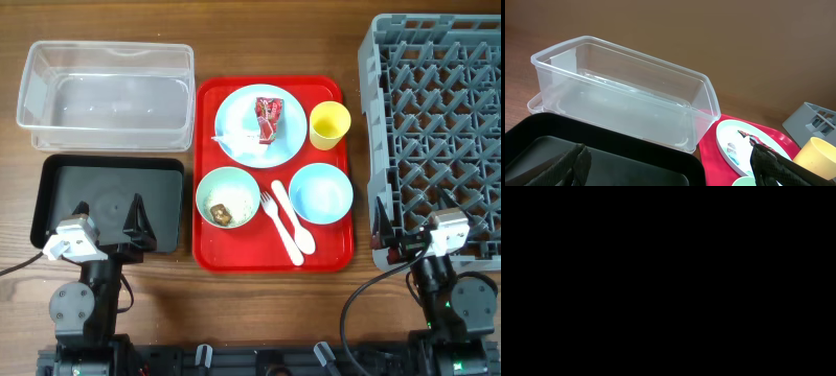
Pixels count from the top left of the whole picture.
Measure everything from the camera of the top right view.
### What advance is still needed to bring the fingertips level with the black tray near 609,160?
12 cm or so.

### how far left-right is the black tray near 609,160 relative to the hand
It's 10 cm left.

